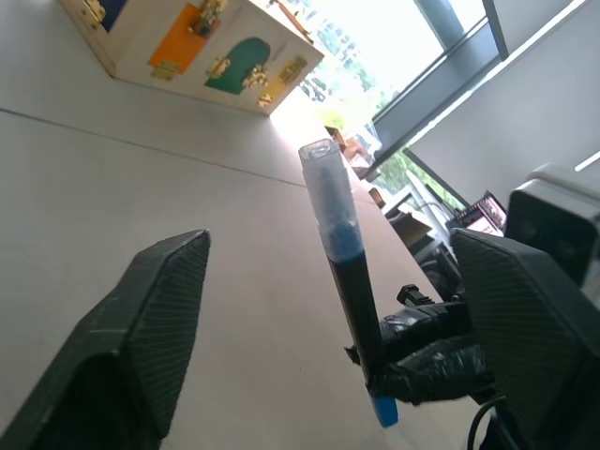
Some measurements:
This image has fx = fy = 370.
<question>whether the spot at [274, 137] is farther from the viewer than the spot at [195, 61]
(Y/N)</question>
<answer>Y</answer>
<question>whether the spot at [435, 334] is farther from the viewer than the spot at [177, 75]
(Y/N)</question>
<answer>N</answer>
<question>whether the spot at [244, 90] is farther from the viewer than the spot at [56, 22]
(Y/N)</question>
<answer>Y</answer>
